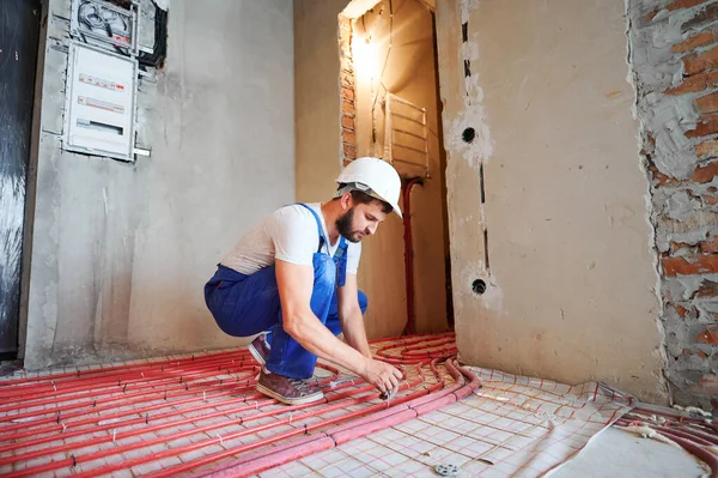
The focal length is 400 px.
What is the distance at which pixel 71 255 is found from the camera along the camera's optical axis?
2.33 meters

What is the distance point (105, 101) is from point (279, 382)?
6.93ft

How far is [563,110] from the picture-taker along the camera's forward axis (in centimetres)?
178

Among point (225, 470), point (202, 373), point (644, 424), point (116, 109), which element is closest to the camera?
point (225, 470)

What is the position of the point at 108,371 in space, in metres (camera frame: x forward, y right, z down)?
(2.15, -1.34, 0.71)

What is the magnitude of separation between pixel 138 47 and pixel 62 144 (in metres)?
0.82

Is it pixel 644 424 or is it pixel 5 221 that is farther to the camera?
pixel 5 221

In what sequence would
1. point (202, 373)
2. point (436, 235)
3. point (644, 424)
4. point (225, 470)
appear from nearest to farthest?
1. point (225, 470)
2. point (644, 424)
3. point (202, 373)
4. point (436, 235)

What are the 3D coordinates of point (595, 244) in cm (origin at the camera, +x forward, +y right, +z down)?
(167, 98, 2)

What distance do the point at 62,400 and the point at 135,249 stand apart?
44.1 inches

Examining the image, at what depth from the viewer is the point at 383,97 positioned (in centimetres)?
326

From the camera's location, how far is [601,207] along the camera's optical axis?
1.66 m

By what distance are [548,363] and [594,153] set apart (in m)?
0.93

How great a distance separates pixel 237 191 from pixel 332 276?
1656mm

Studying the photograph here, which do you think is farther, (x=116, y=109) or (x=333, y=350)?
(x=116, y=109)

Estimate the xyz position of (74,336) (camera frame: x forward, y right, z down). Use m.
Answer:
(2.30, -1.63, 0.56)

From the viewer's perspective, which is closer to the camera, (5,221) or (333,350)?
(333,350)

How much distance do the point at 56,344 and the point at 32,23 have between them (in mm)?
1955

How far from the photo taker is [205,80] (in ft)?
9.66

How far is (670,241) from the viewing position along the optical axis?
1.50 metres

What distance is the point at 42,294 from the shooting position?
222 centimetres

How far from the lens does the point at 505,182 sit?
1973mm

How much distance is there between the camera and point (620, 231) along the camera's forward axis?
1.60 m
